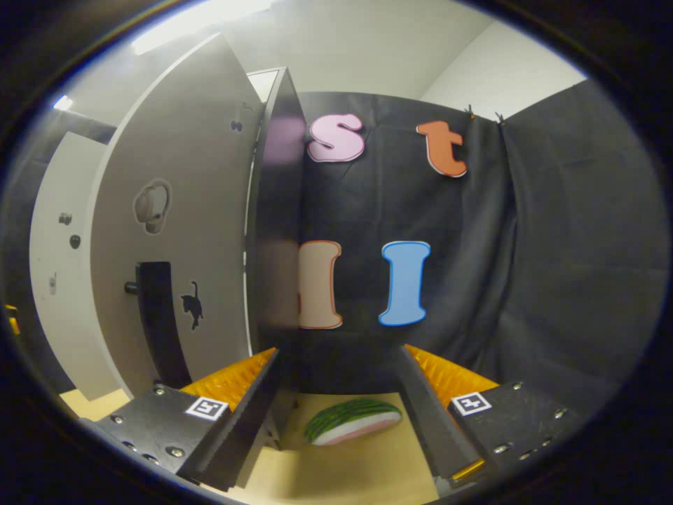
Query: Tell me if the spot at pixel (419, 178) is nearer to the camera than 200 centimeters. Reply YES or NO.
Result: YES.
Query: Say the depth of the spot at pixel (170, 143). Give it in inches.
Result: 5.8 inches, roughly.
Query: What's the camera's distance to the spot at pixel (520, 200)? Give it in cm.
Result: The depth is 61.9 centimeters.
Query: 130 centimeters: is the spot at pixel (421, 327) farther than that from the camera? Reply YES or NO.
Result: NO.
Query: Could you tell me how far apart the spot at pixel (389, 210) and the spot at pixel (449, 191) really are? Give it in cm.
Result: Best guess: 23.7 centimeters.
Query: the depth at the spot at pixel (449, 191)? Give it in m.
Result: Depth: 0.682 meters.
